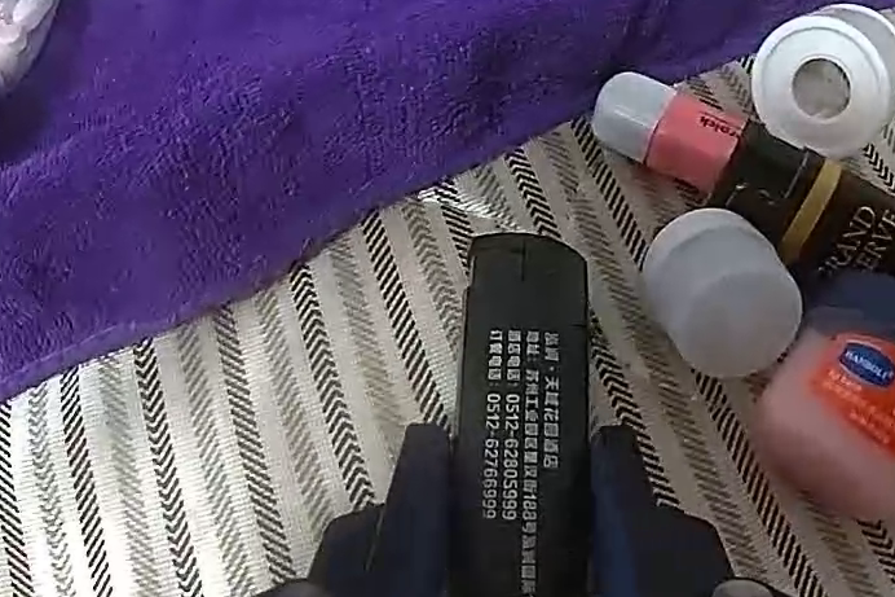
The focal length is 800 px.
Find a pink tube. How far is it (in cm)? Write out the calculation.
Position in the image: (679, 127)
Opposite edges: (673, 180), (708, 103)
Size in the image = √((708 - 673)² + (180 - 103)²) = 85 px
Physical size ≈ 1.7 cm
Distance = focal length × physical size / size in the image = 800 × 1.7 / 85 = 16.0 cm
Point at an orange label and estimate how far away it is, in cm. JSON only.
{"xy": [873, 399], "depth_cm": 11.5}
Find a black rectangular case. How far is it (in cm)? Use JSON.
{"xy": [524, 425], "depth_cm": 12.1}
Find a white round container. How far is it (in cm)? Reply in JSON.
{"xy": [834, 75], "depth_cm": 14.2}
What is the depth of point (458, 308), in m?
0.14
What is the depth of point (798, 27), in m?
0.14
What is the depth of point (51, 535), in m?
0.11
